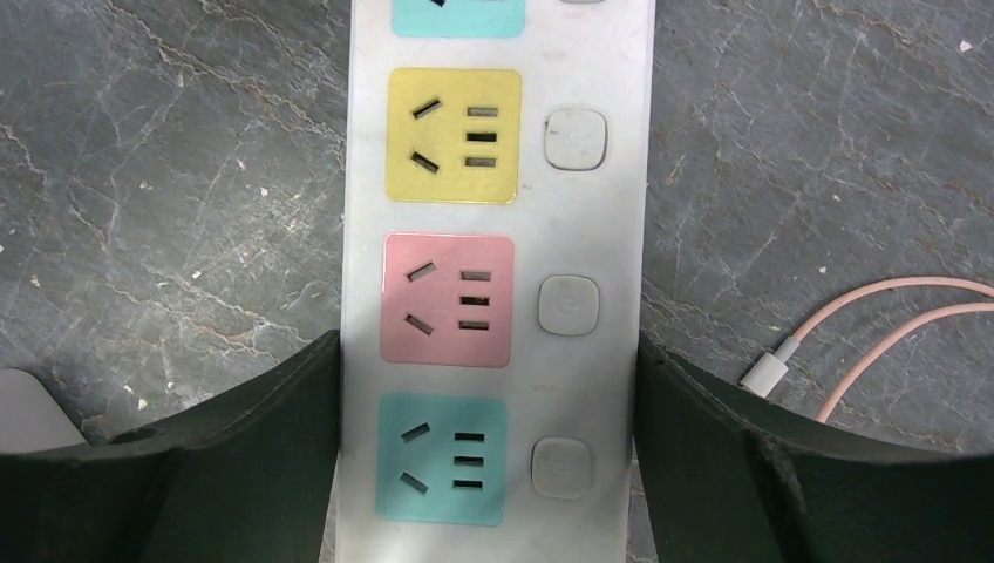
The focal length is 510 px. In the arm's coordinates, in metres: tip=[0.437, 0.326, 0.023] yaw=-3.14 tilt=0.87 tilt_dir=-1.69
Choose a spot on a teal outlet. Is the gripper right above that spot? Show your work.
Teal outlet: at (443, 433)
Spot straight below the gripper: (489, 340)
Error right in the image ≈ -0.014 m
Error up in the image ≈ -0.020 m
Image right, in the arm's axes = (cos(yaw), sin(yaw)) = (cos(-3.14), sin(-3.14)) = (-1.000, -0.002)
Image up, in the arm's axes = (-sin(yaw), cos(yaw)) = (0.002, -1.000)
Move = error right · image right + error up · image up = -0.014 · (-1.000, -0.002) + (-0.020) · (0.002, -1.000) = (0.014, 0.020) m
Goal = tip + move = (0.437, 0.326) + (0.014, 0.020) = (0.451, 0.346) m
Length of the move = √(0.014² + 0.020²) = 0.024 m
Lined up (within 0.02 m)? 0.024 ≥ 0.02, so no
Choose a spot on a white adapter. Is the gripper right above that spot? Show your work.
White adapter: at (498, 85)
Spot straight below the gripper: (489, 340)
Error right in the image ≈ -0.001 m
Error up in the image ≈ 0.066 m
Image right, in the arm's axes = (cos(yaw), sin(yaw)) = (cos(-3.14), sin(-3.14)) = (-1.000, -0.002)
Image up, in the arm's axes = (-sin(yaw), cos(yaw)) = (0.002, -1.000)
Move = error right · image right + error up · image up = -0.001 · (-1.000, -0.002) + 0.066 · (0.002, -1.000) = (0.001, -0.066) m
Goal = tip + move = (0.437, 0.326) + (0.001, -0.066) = (0.438, 0.260) m
Length of the move = √(0.001² + (-0.066)²) = 0.066 m
Lined up (within 0.02 m)? 0.066 ≥ 0.02, so no
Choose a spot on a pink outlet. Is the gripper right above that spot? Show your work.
Pink outlet: at (447, 302)
Spot straight below the gripper: (489, 340)
Error right in the image ≈ -0.014 m
Error up in the image ≈ 0.013 m
Image right, in the arm's axes = (cos(yaw), sin(yaw)) = (cos(-3.14), sin(-3.14)) = (-1.000, -0.002)
Image up, in the arm's axes = (-sin(yaw), cos(yaw)) = (0.002, -1.000)
Move = error right · image right + error up · image up = -0.014 · (-1.000, -0.002) + 0.013 · (0.002, -1.000) = (0.014, -0.013) m
Goal = tip + move = (0.437, 0.326) + (0.014, -0.013) = (0.451, 0.313) m
Length of the move = √(0.014² + (-0.013)²) = 0.019 m
Lined up (within 0.02 m)? 0.019 < 0.02, so yes
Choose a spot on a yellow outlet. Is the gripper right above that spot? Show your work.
Yellow outlet: at (454, 126)
Spot straight below the gripper: (489, 340)
Error right in the image ≈ -0.012 m
Error up in the image ≈ 0.056 m
Image right, in the arm's axes = (cos(yaw), sin(yaw)) = (cos(-3.14), sin(-3.14)) = (-1.000, -0.002)
Image up, in the arm's axes = (-sin(yaw), cos(yaw)) = (0.002, -1.000)
Move = error right · image right + error up · image up = -0.012 · (-1.000, -0.002) + 0.056 · (0.002, -1.000) = (0.012, -0.056) m
Goal = tip + move = (0.437, 0.326) + (0.012, -0.056) = (0.449, 0.270) m
Length of the move = √(0.012² + (-0.056)²) = 0.057 m
Lined up (within 0.02 m)? 0.057 ≥ 0.02, so no
